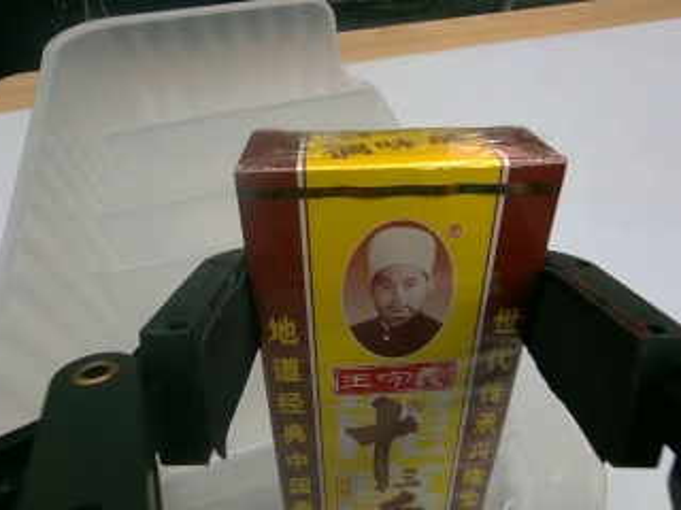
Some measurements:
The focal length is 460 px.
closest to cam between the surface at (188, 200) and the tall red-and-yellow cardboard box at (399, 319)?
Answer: Looks like the tall red-and-yellow cardboard box at (399, 319).
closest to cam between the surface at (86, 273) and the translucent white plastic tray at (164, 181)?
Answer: Looks like the surface at (86, 273).
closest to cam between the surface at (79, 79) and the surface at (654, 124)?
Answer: Looks like the surface at (79, 79).
